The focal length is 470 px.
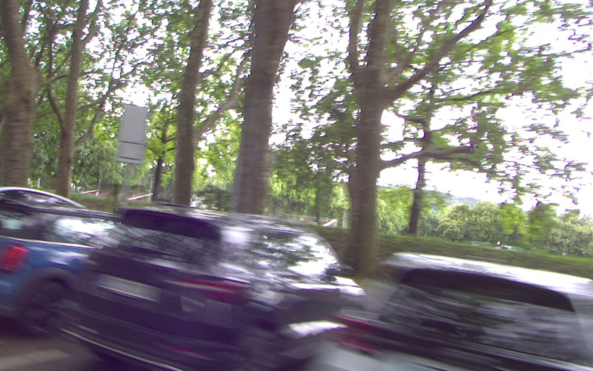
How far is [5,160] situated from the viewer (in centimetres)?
1105

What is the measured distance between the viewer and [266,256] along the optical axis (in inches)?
163

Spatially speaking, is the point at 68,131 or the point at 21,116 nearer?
the point at 21,116

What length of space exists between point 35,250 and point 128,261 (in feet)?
6.12

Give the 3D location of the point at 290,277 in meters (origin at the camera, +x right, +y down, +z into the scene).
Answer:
(-0.06, 0.81, 4.33)

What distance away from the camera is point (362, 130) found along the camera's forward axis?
14839 millimetres

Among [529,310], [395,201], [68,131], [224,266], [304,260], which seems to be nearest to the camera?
[529,310]

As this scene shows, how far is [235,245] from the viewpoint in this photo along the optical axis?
3741 mm

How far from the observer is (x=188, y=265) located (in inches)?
136

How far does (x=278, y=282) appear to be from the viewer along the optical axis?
13.4 feet

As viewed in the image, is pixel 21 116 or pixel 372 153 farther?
pixel 372 153

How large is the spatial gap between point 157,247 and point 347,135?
14249 millimetres

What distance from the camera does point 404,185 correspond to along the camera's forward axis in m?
26.9

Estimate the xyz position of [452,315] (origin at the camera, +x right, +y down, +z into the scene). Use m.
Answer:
(1.25, 1.02, 3.96)

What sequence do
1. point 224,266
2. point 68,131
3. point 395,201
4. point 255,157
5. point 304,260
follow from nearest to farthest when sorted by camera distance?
point 224,266, point 304,260, point 255,157, point 68,131, point 395,201

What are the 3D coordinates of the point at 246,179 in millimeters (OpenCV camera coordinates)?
(-877, -101, 8195)

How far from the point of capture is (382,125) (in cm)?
1485

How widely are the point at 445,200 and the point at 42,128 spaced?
28.5 meters

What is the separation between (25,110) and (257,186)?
716cm

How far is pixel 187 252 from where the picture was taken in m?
3.45

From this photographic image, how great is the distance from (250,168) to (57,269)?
3936mm

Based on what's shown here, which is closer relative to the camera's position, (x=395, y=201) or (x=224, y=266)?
(x=224, y=266)

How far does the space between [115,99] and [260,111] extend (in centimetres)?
2381
